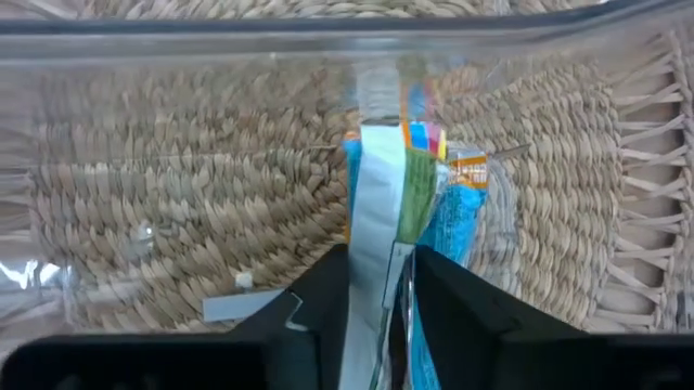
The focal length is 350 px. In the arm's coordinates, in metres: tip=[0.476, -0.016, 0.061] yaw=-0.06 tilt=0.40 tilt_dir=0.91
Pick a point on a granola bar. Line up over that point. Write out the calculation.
Granola bar: at (382, 185)
Where the gripper would land: (382, 259)
Offset right in the picture ≈ -0.002 m
Offset up in the picture ≈ 0.023 m
Picture right, in the arm's axes = (cos(yaw), sin(yaw)) = (cos(-0.06), sin(-0.06)) = (0.998, -0.060)
Picture up, in the arm's axes = (-sin(yaw), cos(yaw)) = (0.060, 0.998)
Move = offset right × picture right + offset up × picture up = -0.002 × (0.998, -0.060) + 0.023 × (0.060, 0.998) = (-0.001, 0.023) m
New position = tip + move = (0.476, -0.016) + (-0.001, 0.023) = (0.475, 0.007) m
Distance to move = √((-0.001)² + 0.023²) = 0.023 m
Lined up to begin with (within 0.02 m)? 0.023 ≥ 0.02, so no
